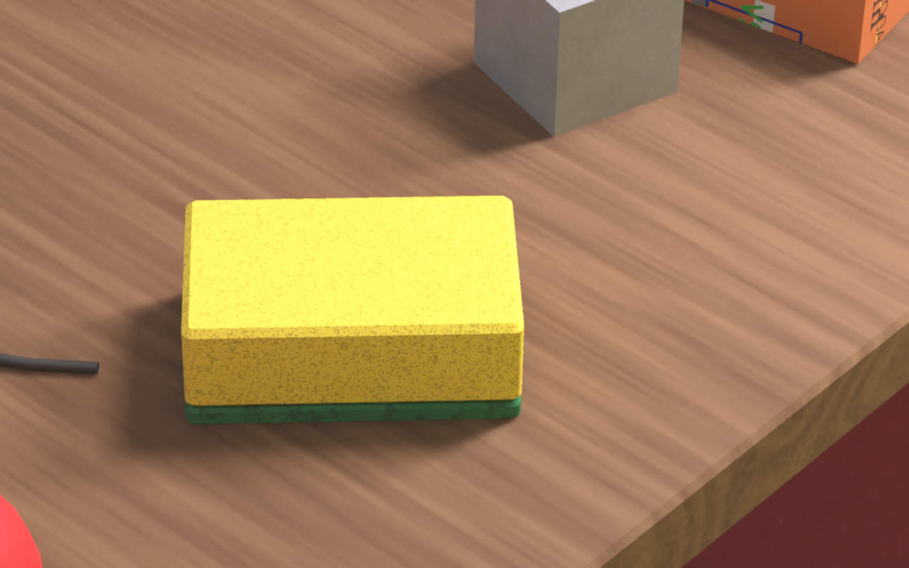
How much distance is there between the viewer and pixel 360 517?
834 mm

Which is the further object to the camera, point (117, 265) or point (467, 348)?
point (117, 265)

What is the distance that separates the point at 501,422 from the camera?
0.864m

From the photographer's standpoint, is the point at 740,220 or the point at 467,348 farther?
the point at 740,220

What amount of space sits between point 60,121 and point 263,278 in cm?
14.0

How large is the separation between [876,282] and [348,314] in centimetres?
16.6

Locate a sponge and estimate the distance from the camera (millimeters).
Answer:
(351, 310), 848 millimeters

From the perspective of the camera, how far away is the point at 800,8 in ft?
3.277

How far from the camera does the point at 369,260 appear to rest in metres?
0.865

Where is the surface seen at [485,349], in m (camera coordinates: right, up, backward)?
(0.008, -0.018, -0.848)

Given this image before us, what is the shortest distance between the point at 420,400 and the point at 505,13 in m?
0.160

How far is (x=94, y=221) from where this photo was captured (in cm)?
93.1

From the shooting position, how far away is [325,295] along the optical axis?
2.799 feet

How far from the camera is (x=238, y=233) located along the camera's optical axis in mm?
873

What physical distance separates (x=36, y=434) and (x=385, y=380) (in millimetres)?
97

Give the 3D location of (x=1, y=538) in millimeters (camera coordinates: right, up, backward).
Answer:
(-108, -61, -746)

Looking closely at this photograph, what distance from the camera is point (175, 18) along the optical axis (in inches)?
39.91
